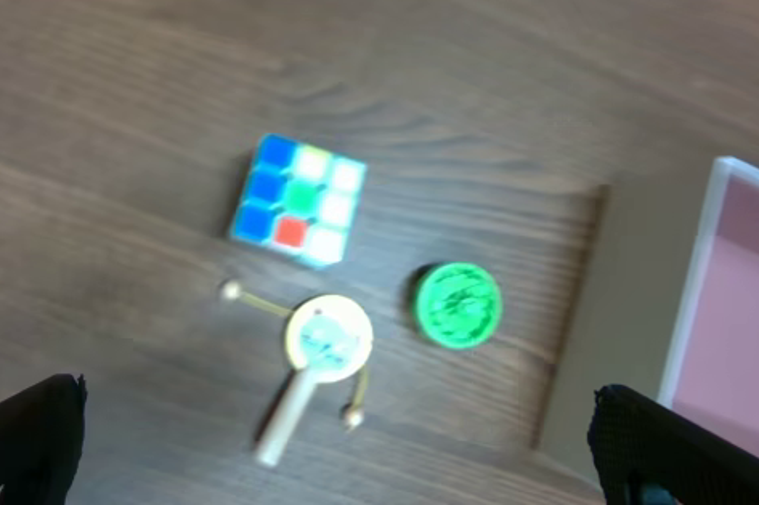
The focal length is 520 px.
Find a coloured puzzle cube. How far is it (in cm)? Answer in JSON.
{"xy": [304, 183], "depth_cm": 27.1}
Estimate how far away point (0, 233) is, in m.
0.291
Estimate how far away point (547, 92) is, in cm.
37.2
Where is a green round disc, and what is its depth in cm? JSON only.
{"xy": [458, 307], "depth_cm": 31.6}
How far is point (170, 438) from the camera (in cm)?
29.6
